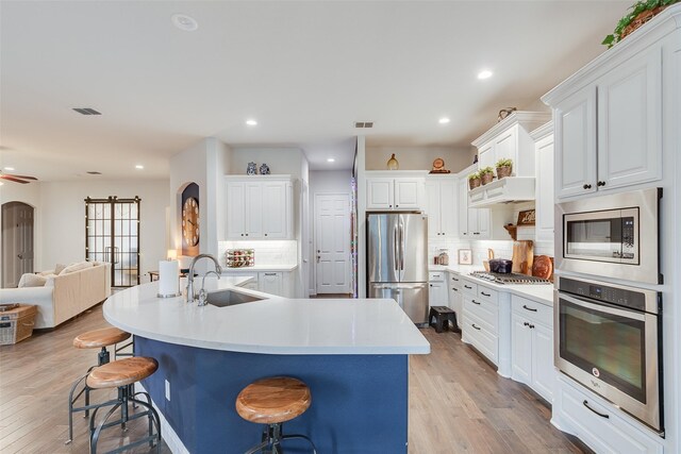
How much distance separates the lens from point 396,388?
1.65 meters

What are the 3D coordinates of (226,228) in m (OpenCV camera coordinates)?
(-1.85, 0.02, 5.12)

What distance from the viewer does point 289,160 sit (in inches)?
215

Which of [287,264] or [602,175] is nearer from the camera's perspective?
[602,175]

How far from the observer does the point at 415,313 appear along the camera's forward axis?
4613 millimetres

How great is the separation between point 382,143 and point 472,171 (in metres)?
1.49

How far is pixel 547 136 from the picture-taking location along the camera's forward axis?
2.98m

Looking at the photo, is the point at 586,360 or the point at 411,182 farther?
the point at 411,182

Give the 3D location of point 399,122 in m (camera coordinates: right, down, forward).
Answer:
(0.78, -1.38, 4.18)

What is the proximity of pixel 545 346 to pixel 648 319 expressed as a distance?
1.14 m

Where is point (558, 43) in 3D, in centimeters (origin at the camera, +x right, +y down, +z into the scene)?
(167, -141, 243)

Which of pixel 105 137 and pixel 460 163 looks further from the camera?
pixel 460 163

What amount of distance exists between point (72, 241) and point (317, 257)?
665 centimetres

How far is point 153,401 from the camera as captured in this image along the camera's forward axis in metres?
2.44

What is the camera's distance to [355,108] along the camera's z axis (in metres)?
3.69

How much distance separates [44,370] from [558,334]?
16.0 feet

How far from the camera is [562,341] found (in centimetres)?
214

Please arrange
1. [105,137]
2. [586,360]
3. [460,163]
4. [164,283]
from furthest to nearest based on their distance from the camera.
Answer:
[460,163], [105,137], [164,283], [586,360]

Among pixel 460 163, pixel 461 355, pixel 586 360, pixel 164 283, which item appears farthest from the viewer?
pixel 460 163

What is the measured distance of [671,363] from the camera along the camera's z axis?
145 cm

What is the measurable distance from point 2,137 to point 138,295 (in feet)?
13.3

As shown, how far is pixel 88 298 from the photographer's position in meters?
5.63

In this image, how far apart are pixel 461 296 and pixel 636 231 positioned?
2929 mm
